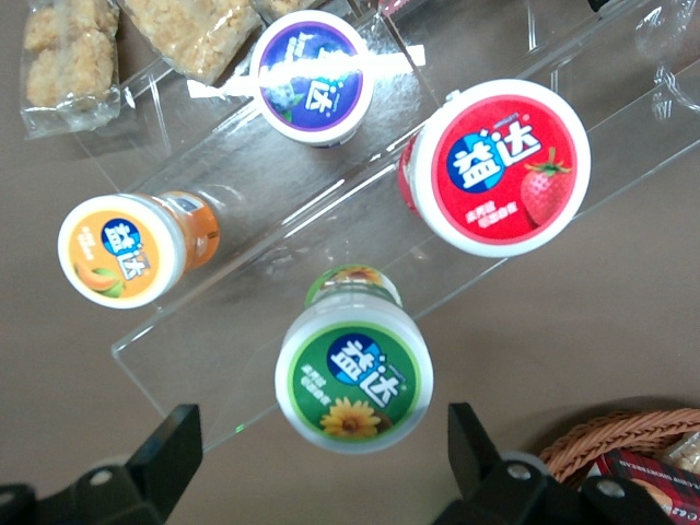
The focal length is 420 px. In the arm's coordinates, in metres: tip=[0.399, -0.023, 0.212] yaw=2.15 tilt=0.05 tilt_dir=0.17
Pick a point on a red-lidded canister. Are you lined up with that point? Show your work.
Red-lidded canister: pixel (500, 166)
Where the gripper would land: (328, 407)
Offset right in the picture ≈ 0.056 m
Offset up in the picture ≈ 0.085 m
Picture right, in the arm's axes = (cos(yaw), sin(yaw)) = (cos(2.15), sin(2.15)) = (-0.547, 0.837)
Picture up, in the arm's axes = (-sin(yaw), cos(yaw)) = (-0.837, -0.547)
Move = offset right * picture right + offset up * picture up = 0.056 * (-0.547, 0.837) + 0.085 * (-0.837, -0.547) = (-0.102, 0.000) m
New position = tip + move = (0.399, -0.023) + (-0.102, 0.000) = (0.297, -0.023) m
Length of the move = sqrt((-0.102)^2 + 0.000^2) = 0.102 m
Lined up (within 0.02 m)? 0.102 >= 0.02, so no
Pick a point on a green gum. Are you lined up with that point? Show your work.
Green gum: pixel (352, 377)
Where the gripper would land: (328, 407)
Offset right in the picture ≈ 0.010 m
Offset up in the picture ≈ 0.016 m
Picture right, in the arm's axes = (cos(yaw), sin(yaw)) = (cos(2.15), sin(2.15)) = (-0.547, 0.837)
Picture up, in the arm's axes = (-sin(yaw), cos(yaw)) = (-0.837, -0.547)
Move = offset right * picture right + offset up * picture up = 0.010 * (-0.547, 0.837) + 0.016 * (-0.837, -0.547) = (-0.019, 0.000) m
New position = tip + move = (0.399, -0.023) + (-0.019, 0.000) = (0.380, -0.023) m
Length of the move = sqrt((-0.019)^2 + 0.000^2) = 0.019 m
Lined up (within 0.02 m)? 0.019 < 0.02, so yes
